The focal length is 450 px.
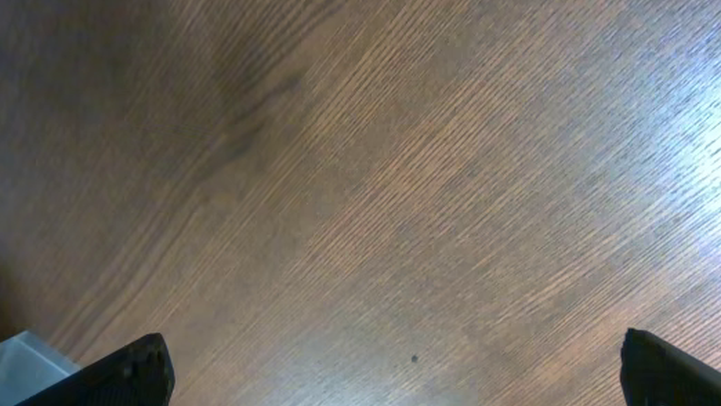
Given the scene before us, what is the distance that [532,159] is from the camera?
23.0cm

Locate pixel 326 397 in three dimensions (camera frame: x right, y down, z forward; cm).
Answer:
(-2.3, 13.5, 31.4)

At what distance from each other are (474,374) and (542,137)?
0.154 m

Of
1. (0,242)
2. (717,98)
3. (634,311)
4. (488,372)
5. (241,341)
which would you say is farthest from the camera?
(0,242)

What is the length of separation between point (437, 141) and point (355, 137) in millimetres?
45

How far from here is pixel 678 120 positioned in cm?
20.7

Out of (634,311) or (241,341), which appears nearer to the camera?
(634,311)

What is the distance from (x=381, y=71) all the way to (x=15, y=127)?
9.72 inches

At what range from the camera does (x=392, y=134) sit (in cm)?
24.3

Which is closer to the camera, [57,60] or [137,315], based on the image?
[57,60]

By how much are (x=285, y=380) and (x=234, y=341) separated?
0.045 metres

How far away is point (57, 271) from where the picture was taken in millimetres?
336

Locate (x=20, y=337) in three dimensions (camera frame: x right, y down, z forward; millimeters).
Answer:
(-264, 105, 363)

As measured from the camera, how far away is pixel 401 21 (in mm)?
223

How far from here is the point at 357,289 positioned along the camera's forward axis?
281mm

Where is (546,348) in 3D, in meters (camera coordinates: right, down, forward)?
(0.111, 0.087, 0.263)

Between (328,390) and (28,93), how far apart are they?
0.274m

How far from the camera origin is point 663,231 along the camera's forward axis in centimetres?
22.5

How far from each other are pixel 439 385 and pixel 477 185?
0.450ft

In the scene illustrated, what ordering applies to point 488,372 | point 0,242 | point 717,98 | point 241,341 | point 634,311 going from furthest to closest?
point 0,242
point 241,341
point 488,372
point 634,311
point 717,98

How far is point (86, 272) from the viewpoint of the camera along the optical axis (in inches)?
12.99

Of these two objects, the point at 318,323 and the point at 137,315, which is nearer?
the point at 318,323

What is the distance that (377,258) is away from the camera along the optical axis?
27.0 cm
